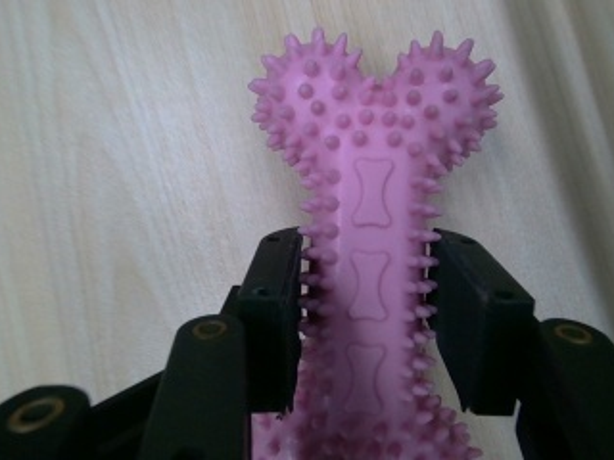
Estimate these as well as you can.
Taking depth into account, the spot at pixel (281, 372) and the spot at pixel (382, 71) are 9 cm apart.
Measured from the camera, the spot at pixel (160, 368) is 13 cm away.
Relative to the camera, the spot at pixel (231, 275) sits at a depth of 13 cm.
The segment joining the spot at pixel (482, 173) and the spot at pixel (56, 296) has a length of 14 cm.
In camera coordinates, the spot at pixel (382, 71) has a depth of 12 cm.
